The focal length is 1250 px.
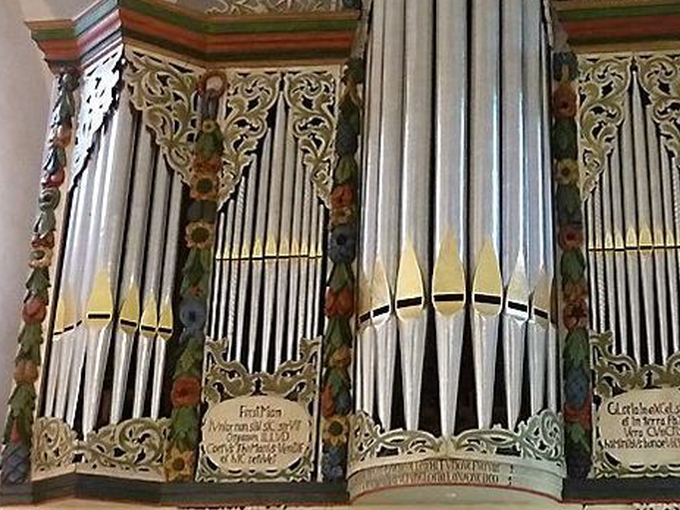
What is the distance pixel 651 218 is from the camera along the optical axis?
640cm

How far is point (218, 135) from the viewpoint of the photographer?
7.08m

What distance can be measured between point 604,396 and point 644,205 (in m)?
1.06

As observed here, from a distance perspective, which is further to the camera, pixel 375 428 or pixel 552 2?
pixel 552 2

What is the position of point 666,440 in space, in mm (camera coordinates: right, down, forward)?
(1586, 901, 5948)

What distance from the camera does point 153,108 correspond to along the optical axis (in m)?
7.04

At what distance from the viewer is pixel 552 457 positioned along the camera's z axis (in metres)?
5.75

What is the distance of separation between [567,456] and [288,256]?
182 cm

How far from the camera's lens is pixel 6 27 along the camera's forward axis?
9.22 metres

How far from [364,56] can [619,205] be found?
169 cm

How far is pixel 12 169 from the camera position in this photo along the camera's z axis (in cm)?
922

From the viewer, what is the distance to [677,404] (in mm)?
5996

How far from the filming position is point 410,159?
6.37m

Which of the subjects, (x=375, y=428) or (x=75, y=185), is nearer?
(x=375, y=428)

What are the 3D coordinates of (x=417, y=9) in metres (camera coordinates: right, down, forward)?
(0.42, -1.32, 6.82)

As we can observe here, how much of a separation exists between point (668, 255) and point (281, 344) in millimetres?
2048

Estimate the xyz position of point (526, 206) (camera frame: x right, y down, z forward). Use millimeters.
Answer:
(936, -245, 6252)

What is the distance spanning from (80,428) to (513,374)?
213cm

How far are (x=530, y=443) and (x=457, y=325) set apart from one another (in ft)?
2.13

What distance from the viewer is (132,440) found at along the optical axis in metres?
6.25
